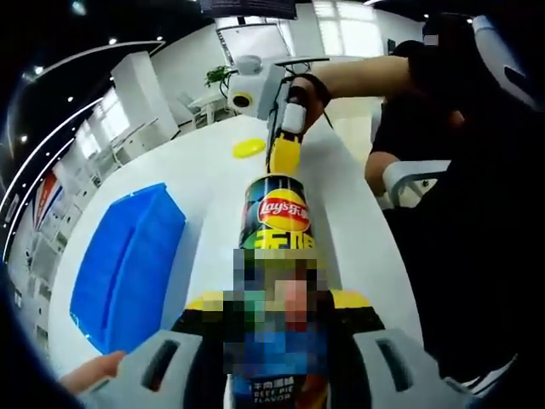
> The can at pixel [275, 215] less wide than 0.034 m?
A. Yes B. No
B. No
